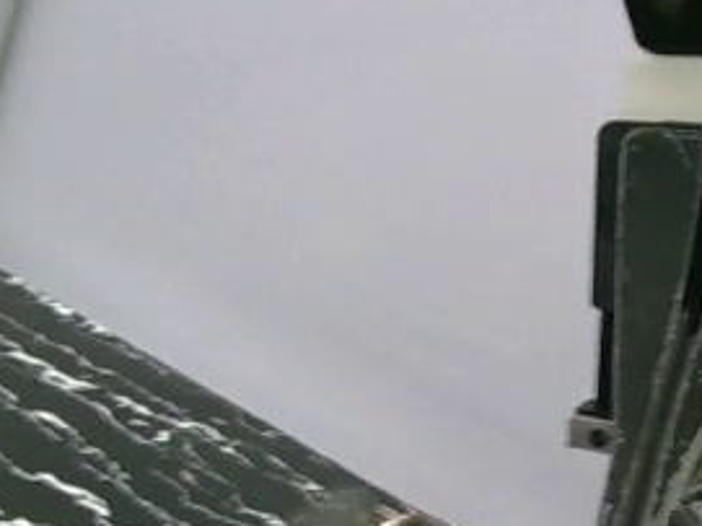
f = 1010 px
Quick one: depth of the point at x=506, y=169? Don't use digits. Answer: Eighty-one centimetres
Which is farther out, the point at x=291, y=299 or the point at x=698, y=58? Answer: The point at x=291, y=299
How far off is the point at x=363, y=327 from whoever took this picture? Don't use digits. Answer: Eighty-seven centimetres
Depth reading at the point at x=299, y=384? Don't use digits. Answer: Ninety centimetres
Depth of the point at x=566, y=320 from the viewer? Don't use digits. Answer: Eighty-one centimetres
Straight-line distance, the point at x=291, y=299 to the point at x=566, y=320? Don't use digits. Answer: Twenty-four centimetres
